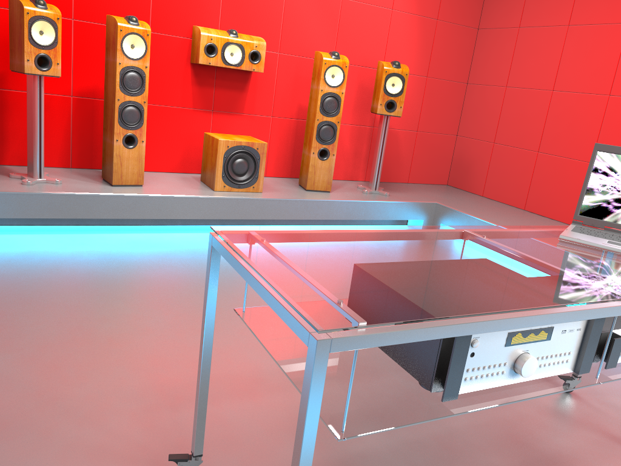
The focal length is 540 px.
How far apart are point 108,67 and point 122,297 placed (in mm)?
1662

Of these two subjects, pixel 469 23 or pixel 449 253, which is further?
pixel 469 23

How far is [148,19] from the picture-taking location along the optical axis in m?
3.77

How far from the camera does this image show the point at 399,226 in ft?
4.92

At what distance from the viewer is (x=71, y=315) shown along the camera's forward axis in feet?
7.29

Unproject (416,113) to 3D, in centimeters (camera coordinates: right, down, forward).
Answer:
(99, -112, 503)

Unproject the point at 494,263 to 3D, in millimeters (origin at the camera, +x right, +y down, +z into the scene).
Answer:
(432, 72, 1262)

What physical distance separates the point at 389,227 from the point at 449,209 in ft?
9.68

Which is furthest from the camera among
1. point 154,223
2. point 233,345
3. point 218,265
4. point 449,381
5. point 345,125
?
point 345,125

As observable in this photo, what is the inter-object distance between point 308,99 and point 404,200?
1.17 meters

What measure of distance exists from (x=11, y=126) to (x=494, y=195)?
392cm

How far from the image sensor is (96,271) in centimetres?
271

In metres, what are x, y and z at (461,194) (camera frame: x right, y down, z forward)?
(1.41, -0.36, 5.01)

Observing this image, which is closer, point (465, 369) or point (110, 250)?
point (465, 369)

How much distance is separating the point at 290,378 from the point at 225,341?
3.86 ft

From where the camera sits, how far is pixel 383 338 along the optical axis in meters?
0.85

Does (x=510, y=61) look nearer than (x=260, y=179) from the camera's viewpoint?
No

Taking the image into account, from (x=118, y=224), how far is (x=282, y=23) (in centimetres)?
202

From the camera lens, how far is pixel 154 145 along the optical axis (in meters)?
4.04

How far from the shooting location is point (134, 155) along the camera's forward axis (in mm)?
3474

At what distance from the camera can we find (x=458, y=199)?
469cm

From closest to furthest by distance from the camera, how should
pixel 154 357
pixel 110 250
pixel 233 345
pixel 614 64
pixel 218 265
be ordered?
1. pixel 218 265
2. pixel 154 357
3. pixel 233 345
4. pixel 110 250
5. pixel 614 64

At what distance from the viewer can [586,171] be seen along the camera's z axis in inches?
162
